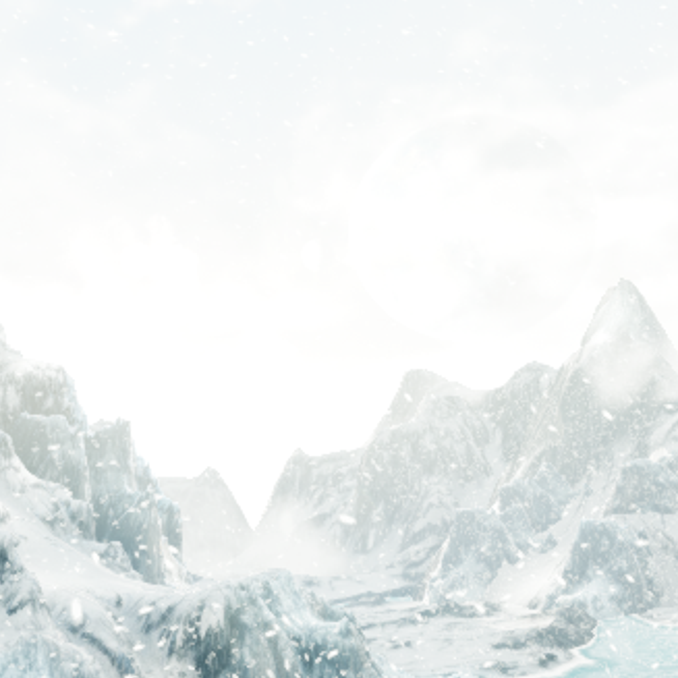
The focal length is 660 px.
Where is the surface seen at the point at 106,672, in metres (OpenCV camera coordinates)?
(-7.24, 10.34, 22.98)

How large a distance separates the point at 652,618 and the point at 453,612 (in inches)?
510

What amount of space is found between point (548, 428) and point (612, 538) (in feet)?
87.5

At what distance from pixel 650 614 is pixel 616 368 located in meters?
38.4

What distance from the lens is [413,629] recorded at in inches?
1811

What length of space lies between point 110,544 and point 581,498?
47803mm

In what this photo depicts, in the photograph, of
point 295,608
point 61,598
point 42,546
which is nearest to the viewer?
point 61,598

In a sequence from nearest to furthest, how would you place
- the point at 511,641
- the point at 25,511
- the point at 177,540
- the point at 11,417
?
1. the point at 25,511
2. the point at 511,641
3. the point at 11,417
4. the point at 177,540

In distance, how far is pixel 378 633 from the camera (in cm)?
4619

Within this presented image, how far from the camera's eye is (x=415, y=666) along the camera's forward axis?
1389 inches

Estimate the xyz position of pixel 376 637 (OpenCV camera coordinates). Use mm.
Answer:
(2452, 17644, 42609)

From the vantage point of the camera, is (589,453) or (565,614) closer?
(565,614)

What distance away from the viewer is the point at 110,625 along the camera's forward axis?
2506 centimetres

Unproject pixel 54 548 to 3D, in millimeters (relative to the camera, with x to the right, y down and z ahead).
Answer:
(-12939, 9345, 32818)

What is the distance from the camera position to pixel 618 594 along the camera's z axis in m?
47.2

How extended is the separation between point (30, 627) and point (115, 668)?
306 cm

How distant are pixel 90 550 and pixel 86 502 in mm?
3115

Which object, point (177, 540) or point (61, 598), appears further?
point (177, 540)

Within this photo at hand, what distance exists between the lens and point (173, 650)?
25256 mm

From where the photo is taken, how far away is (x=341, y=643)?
27.3 metres

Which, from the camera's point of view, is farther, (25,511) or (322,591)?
(322,591)

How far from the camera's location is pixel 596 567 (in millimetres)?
50110

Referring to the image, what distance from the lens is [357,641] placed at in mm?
27563
